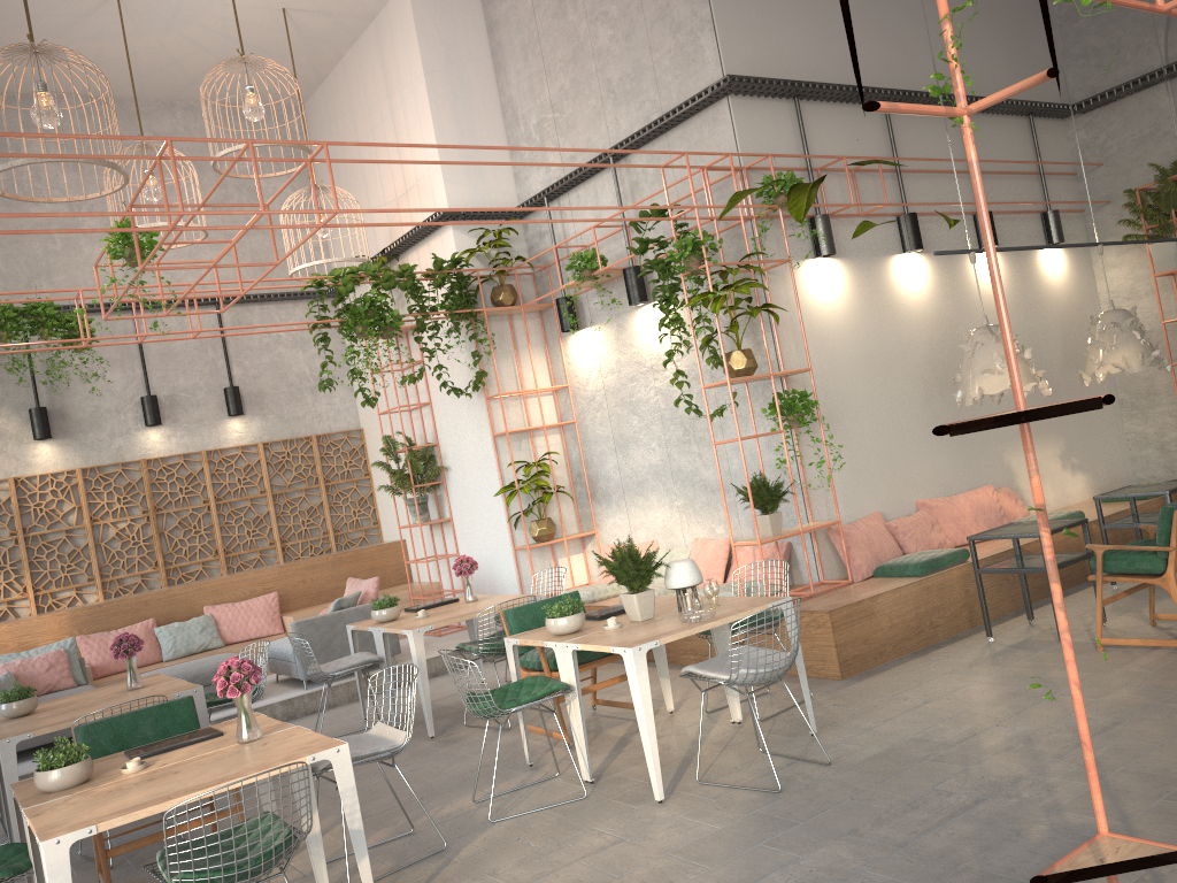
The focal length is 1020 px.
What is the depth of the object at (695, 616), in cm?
584.3
